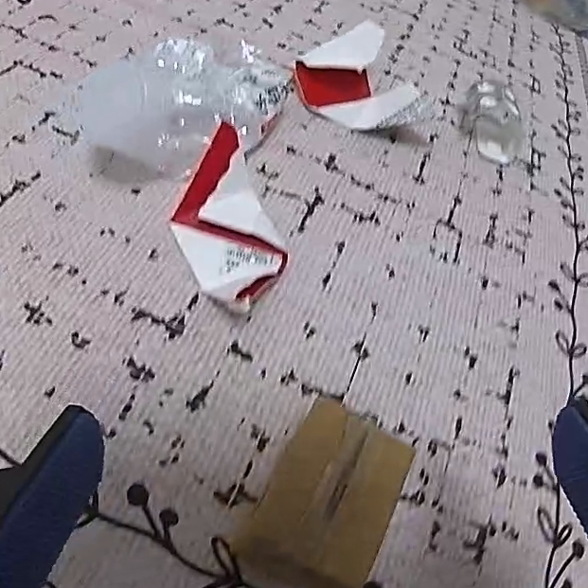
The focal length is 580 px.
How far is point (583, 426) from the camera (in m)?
0.100
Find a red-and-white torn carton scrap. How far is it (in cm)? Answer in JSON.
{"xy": [227, 238], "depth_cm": 21.2}
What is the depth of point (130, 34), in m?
0.290
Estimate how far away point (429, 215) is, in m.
0.265
